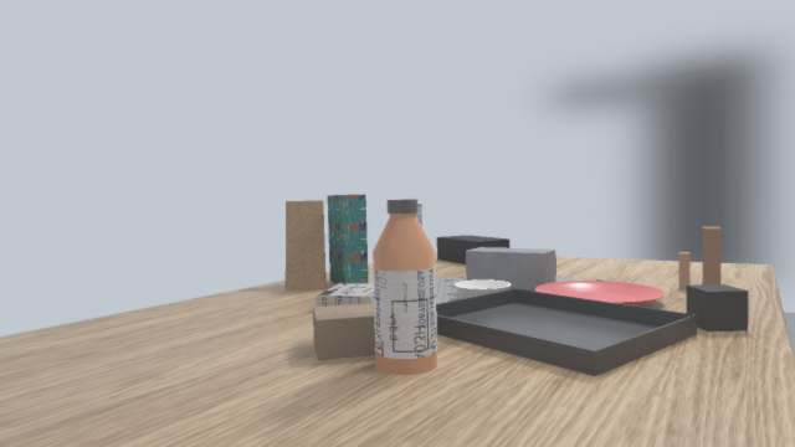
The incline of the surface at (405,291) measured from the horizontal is 90 degrees.
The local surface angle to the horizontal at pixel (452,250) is 90 degrees.
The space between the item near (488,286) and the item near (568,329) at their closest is 1.0 cm.
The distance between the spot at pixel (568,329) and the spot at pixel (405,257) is 26.0 cm.
